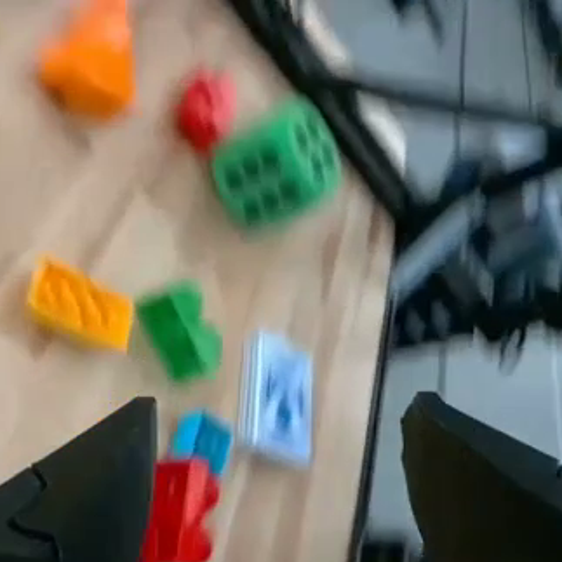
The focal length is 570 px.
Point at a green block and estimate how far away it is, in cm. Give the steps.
Position in the image: (275, 164)
Endpoints: (224, 202), (330, 134)
Apparent span = sqrt((330 - 224)^2 + (202 - 134)^2) = 126 px
Real span: about 10.3 cm
Distance from the camera = focal length * real span / apparent span = 570 * 10.3 / 126 = 46.6 cm
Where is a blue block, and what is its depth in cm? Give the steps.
Position in the image: (200, 437)
Endpoints: (176, 428), (228, 452)
Apparent span = sqrt((228 - 176)^2 + (452 - 428)^2) = 57 px
Real span: about 3.9 cm
Distance from the camera = focal length * real span / apparent span = 570 * 3.9 / 57 = 39.0 cm
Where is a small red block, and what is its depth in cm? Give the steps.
Position in the image: (206, 110)
Endpoints: (197, 151), (214, 74)
Apparent span = sqrt((214 - 197)^2 + (151 - 74)^2) = 79 px
Real span: about 6.5 cm
Distance from the camera = focal length * real span / apparent span = 570 * 6.5 / 79 = 46.9 cm
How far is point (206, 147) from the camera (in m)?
0.464
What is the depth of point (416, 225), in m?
0.703
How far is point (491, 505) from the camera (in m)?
0.073
